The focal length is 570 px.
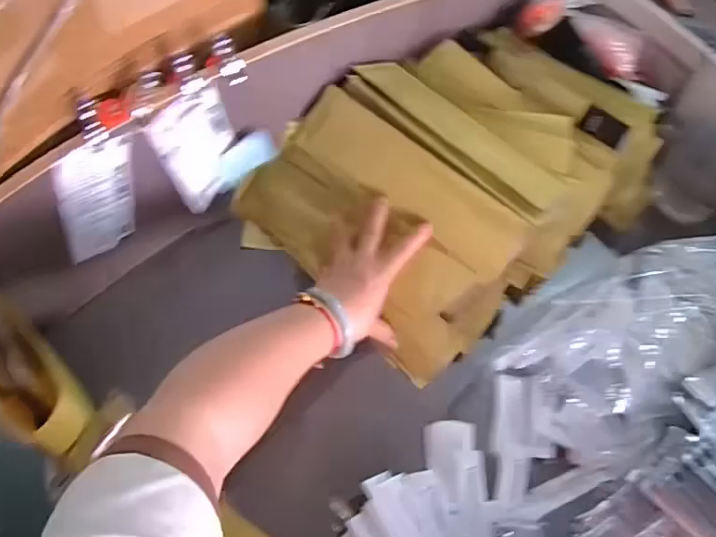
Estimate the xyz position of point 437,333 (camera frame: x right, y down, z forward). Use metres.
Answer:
(0.082, 0.068, 0.592)

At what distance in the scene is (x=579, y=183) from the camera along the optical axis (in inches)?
22.05

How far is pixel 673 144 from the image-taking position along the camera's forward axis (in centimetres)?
74.2

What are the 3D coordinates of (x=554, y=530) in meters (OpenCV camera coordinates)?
(0.177, 0.267, 0.506)

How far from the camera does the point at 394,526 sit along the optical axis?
1.643 feet

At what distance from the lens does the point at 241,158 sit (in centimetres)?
61.6

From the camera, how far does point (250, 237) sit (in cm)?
66.8

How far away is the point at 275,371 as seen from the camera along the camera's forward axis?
0.450 meters

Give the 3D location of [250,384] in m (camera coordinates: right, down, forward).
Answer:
(-0.087, 0.086, 0.427)

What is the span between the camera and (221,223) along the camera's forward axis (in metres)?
0.698

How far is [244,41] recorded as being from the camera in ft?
1.983

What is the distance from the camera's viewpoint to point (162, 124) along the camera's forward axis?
51.0 cm
